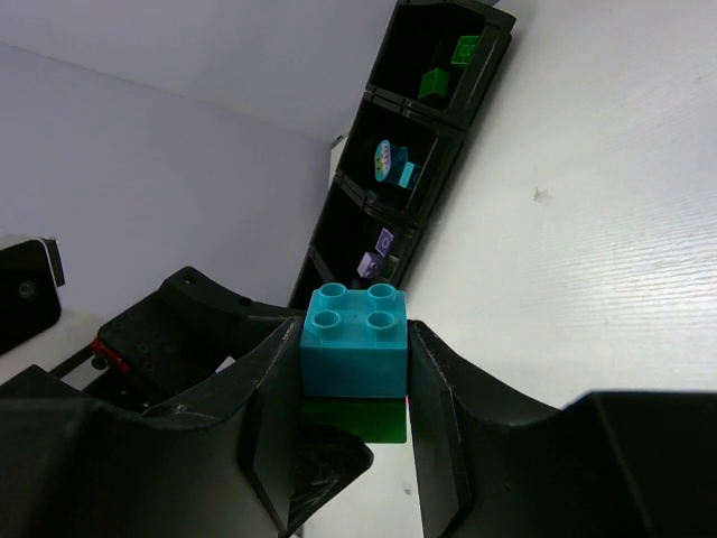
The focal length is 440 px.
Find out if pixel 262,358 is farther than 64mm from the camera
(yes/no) yes
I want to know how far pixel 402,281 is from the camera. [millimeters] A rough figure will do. I'd estimate 588mm.
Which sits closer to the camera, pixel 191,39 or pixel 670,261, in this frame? Pretty sure it's pixel 670,261.
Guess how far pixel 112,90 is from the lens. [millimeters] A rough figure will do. The depth is 735mm.
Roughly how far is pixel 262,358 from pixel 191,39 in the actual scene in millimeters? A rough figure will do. approx 688mm
